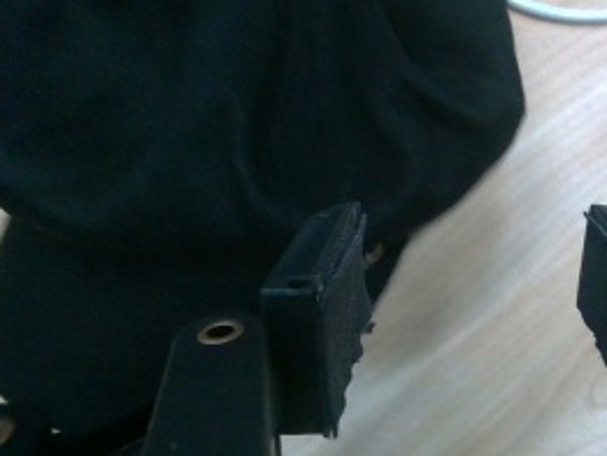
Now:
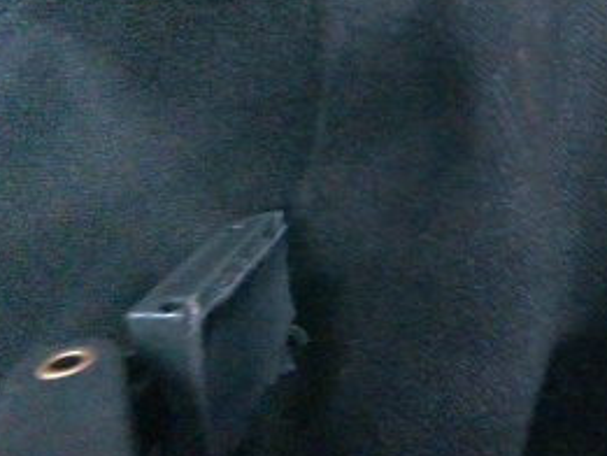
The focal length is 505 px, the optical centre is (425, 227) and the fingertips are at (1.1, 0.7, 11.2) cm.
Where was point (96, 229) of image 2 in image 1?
[66, 78]
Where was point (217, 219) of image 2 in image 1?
[140, 55]
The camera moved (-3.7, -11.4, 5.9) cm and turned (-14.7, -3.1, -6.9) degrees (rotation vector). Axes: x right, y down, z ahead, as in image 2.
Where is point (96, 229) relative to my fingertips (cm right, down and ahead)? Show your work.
Same point in image 1: (66, 78)
Lens distortion: small
With the camera's turn undone = (66, 78) rotated by (14.7, 3.1, 6.9) degrees = (93, -116)
Disparity in y = -116 - 229 = -345 px
Pixels from centre = -116 - 227 = -343 px
Depth = (focal length * move down - pixels from centre * move ahead) / disparity = (505 * (-11.4) - (-343) * 5.9) / (-345) = (-5757 - (-2023.7)) / (-345) = -3733.3 / (-345) = 10.8 cm
Right of the camera = (x - centre x) * depth / focal length = (96 - 425) * 10.8 / 505 = -7.0 cm
Down from the camera = (y - centre y) * depth / focal length = (229 - 227) * 10.8 / 505 = 0.0 cm
From the fingertips = (right, down, depth) - fingertips = (-7.0, 0.0, 10.8) - (1.1, 0.7, 11.2) = (-8.1, -0.7, -0.4) cm
If I closed now, would that point be between the fingertips? no
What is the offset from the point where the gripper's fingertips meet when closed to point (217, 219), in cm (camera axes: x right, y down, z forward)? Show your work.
Same point in image 1: (140, 55)
Lens distortion: small
With the camera's turn undone = (140, 55) rotated by (14.7, 3.1, 6.9) degrees = (171, -136)
Disparity in y = -136 - 219 = -355 px
Pixels from centre = -136 - 227 = -363 px
Depth = (focal length * move down - pixels from centre * move ahead) / disparity = (505 * (-11.4) - (-363) * 5.9) / (-355) = (-5757 - (-2141.7)) / (-355) = -3615.3 / (-355) = 10.2 cm
Right of the camera = (x - centre x) * depth / focal length = (217 - 425) * 10.2 / 505 = -4.2 cm
Down from the camera = (y - centre y) * depth / focal length = (219 - 227) * 10.2 / 505 = -0.2 cm
From the fingertips = (right, down, depth) - fingertips = (-4.2, -0.2, 10.2) - (1.1, 0.7, 11.2) = (-5.3, -0.9, -1.0) cm
If I closed now, would that point be between the fingertips? no
